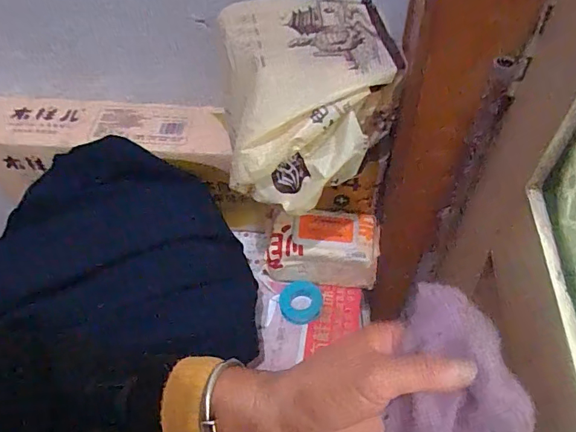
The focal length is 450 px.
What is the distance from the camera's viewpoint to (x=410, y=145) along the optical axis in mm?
594

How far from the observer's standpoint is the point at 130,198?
625 mm

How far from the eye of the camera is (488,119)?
1.818ft

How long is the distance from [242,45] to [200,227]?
0.222 metres

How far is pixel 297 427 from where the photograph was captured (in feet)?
0.826

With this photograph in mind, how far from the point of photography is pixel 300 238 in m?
0.648

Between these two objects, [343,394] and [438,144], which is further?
[438,144]

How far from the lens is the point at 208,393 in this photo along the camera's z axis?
0.903 ft

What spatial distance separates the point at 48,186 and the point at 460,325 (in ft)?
1.946

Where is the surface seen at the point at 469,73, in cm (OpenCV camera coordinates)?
(20.4, -15.5, 51.8)

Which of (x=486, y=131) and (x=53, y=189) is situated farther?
(x=53, y=189)

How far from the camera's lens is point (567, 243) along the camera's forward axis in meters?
0.320

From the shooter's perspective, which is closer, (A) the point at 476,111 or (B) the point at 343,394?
(B) the point at 343,394

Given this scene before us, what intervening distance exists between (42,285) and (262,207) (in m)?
0.308

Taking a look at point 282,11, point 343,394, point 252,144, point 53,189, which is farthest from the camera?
point 53,189

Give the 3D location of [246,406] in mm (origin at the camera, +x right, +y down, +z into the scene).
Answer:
(-25, 116, 260)

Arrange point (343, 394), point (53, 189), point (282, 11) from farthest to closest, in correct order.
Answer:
point (53, 189)
point (282, 11)
point (343, 394)

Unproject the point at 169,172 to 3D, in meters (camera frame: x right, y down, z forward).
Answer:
(-0.160, -0.056, 0.646)

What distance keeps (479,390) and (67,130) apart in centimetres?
63.4

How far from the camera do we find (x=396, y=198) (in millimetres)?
652

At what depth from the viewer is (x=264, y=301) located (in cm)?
67.4

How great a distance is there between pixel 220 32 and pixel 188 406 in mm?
428

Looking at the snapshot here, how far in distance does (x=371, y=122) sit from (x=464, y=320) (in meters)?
0.325
